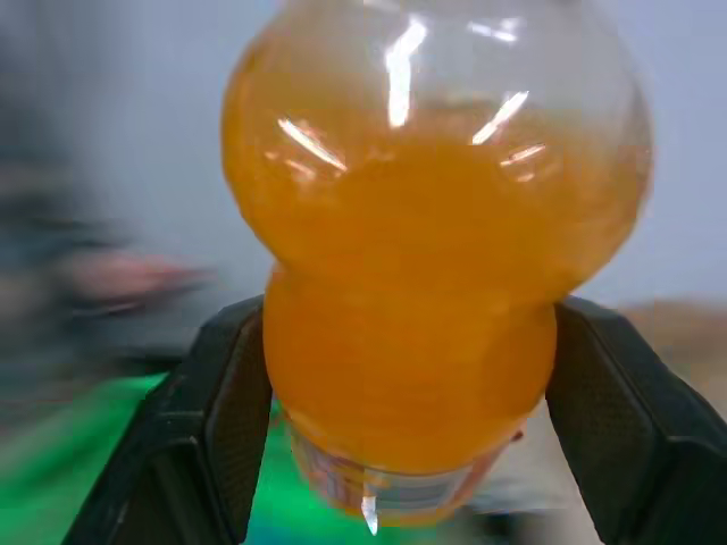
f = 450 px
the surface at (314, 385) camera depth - 7.4 centimetres
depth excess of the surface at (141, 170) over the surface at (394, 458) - 79.8 centimetres
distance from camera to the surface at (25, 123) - 84.2 centimetres
